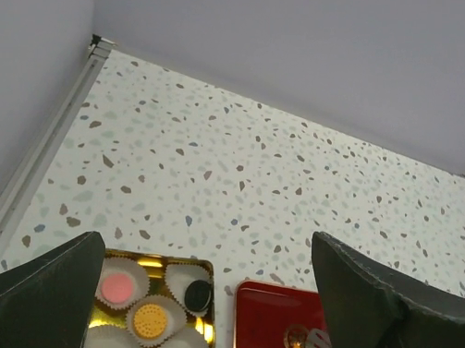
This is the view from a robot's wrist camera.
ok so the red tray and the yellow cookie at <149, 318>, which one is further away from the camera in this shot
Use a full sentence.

Measured from the camera, the farther of the red tray and the yellow cookie at <149, 318> is the red tray.

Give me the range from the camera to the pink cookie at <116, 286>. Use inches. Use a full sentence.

The pink cookie at <116, 286> lies at roughly 19.8in from the camera.

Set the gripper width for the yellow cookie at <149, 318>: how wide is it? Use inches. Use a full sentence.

The estimated width of the yellow cookie at <149, 318> is 1.8in.

